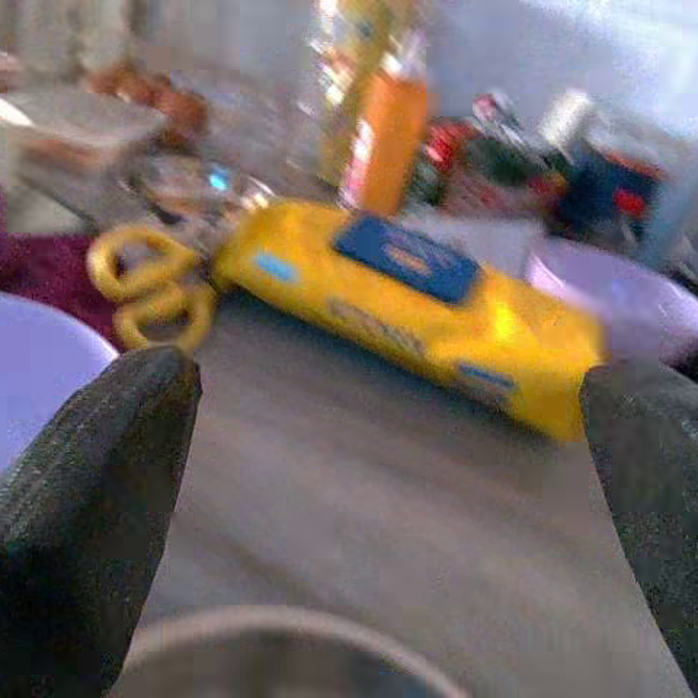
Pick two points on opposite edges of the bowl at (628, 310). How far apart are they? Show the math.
Real size ~ 13.3 cm
Edge pixels: (534, 250), (694, 353)
Size in the image = sqrt((694 - 534)**2 + (353 - 250)**2) = 190 px
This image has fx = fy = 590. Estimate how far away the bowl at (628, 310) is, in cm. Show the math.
Depth = focal length * real size / size in the image = 590 * 13.3 / 190 = 41.3 cm
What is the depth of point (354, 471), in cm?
28.1
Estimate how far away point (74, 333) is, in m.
0.218
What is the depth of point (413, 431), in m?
0.319
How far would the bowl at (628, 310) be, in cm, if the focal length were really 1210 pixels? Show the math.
Depth = focal length * real size / size in the image = 1210 * 13.3 / 190 = 84.7 cm
